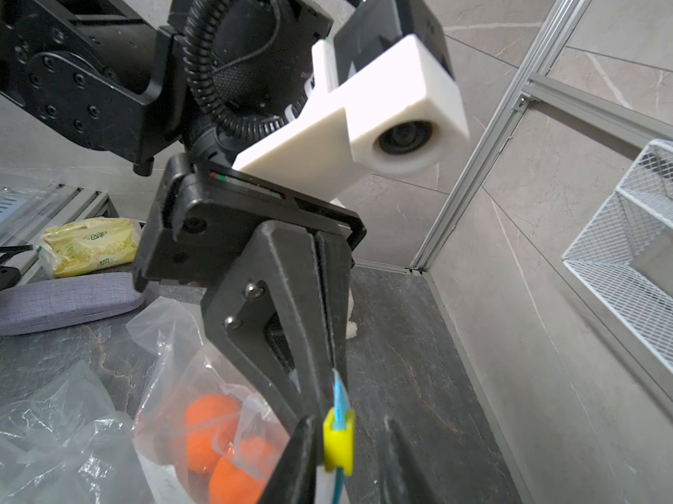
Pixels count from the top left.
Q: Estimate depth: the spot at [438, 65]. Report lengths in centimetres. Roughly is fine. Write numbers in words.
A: nine centimetres
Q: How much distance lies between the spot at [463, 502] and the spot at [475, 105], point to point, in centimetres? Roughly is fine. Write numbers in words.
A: sixty-two centimetres
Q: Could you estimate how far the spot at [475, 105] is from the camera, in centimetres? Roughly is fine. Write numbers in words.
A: fifty-eight centimetres
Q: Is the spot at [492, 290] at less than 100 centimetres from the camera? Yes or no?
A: yes
